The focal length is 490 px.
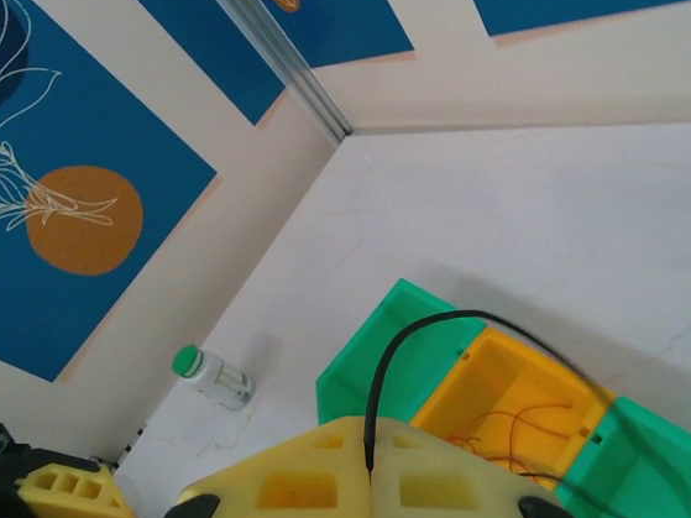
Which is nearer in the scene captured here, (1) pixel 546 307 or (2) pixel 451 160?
(1) pixel 546 307

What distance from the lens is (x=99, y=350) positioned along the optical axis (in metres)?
0.765

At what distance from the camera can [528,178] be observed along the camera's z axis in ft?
1.964

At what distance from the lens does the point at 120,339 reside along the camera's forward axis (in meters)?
0.783

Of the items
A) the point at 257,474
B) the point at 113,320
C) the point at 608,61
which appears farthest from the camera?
the point at 113,320

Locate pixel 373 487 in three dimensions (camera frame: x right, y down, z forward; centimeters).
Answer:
(0.4, 3.1, 6.6)

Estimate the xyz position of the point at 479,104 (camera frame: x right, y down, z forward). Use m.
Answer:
(0.196, -0.226, 0.706)

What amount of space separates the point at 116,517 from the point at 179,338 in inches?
23.72

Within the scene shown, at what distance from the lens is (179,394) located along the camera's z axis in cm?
74.9

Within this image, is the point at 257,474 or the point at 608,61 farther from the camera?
the point at 608,61

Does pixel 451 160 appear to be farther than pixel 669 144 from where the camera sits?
Yes

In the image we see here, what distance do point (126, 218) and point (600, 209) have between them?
0.659m

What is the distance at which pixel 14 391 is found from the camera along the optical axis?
701 millimetres

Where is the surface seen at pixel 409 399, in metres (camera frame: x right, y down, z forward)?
(0.068, 0.149, 0.508)

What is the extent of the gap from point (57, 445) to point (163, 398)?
0.165m

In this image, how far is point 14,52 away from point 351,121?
53.6cm

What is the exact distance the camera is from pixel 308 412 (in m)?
0.582

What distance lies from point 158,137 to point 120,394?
0.419m

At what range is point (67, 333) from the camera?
0.732 meters

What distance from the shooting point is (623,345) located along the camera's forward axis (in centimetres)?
41.8

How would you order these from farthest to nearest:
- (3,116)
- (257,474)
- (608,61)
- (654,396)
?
1. (3,116)
2. (608,61)
3. (654,396)
4. (257,474)

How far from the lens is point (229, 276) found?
0.888 meters

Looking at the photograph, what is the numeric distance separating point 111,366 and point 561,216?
69.8 cm
